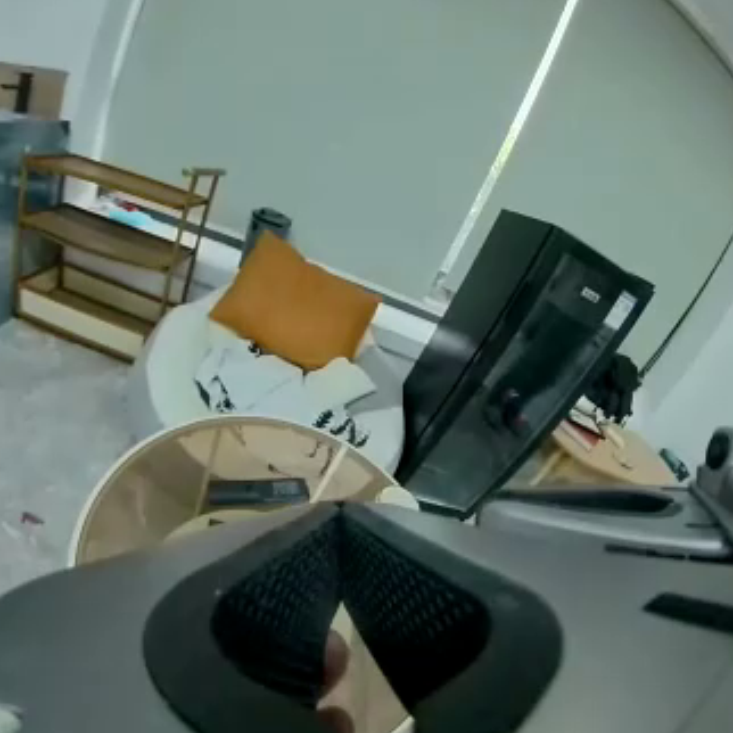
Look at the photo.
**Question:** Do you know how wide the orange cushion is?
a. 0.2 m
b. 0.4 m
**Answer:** b

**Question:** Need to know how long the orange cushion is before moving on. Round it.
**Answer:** 0.5 m.

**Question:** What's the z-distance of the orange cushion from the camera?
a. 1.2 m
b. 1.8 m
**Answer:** a

